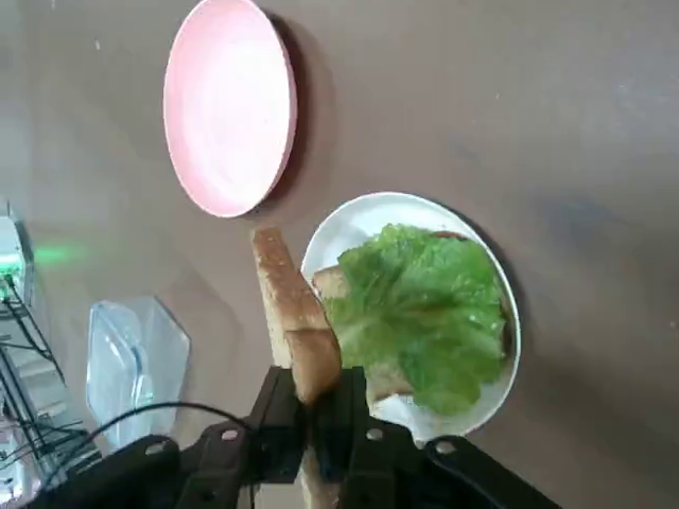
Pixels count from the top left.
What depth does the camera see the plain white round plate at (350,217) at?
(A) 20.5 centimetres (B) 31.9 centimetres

B

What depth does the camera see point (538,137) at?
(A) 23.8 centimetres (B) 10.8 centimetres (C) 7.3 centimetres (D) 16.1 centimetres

A

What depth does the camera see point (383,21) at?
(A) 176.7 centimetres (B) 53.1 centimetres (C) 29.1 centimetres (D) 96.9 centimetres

C

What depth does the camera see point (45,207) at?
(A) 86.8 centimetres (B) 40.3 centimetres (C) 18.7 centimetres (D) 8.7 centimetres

A

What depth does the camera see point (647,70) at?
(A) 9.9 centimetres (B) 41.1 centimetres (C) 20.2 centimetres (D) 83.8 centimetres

C

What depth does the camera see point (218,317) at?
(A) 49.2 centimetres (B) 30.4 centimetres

A

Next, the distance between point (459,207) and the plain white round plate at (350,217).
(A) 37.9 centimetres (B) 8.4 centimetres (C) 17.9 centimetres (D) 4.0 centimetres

B

